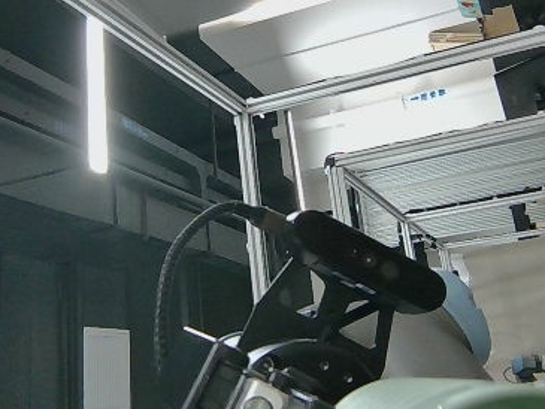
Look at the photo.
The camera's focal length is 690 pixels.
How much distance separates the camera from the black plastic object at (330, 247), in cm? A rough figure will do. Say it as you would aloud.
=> Thirty-four centimetres
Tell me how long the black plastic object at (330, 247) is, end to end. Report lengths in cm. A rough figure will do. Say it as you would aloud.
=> Eight centimetres
